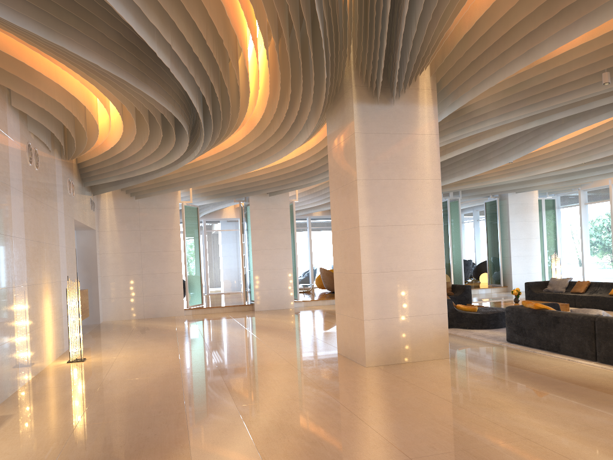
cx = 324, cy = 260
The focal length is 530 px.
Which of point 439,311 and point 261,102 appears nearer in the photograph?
point 439,311

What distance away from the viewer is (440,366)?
691 cm

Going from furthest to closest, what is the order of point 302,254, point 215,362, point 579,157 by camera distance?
1. point 302,254
2. point 579,157
3. point 215,362

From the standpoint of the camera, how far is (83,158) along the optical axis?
1185 centimetres

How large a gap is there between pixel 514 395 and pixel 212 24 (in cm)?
507

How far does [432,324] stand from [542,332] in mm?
1612

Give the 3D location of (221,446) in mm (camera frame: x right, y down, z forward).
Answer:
(-825, 1487, 4250)

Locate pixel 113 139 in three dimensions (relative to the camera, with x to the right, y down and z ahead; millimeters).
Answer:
(-4180, -2387, 10496)

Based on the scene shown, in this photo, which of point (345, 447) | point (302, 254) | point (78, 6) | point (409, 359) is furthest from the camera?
point (302, 254)

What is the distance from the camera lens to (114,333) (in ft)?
40.4

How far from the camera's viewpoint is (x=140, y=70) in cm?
593

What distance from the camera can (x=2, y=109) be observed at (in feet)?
21.8

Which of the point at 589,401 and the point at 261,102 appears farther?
the point at 261,102

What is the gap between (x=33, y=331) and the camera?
7634mm

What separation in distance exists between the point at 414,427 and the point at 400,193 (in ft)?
11.9

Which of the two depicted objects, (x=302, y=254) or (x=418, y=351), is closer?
(x=418, y=351)

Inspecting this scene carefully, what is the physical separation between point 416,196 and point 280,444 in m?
4.19

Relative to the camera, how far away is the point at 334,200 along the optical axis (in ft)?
26.4

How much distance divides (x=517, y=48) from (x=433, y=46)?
106 cm

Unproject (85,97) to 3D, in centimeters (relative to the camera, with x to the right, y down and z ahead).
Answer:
(-359, -245, 797)

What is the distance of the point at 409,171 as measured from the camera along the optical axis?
728 centimetres

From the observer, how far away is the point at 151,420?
200 inches

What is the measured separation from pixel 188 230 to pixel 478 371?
11746 millimetres
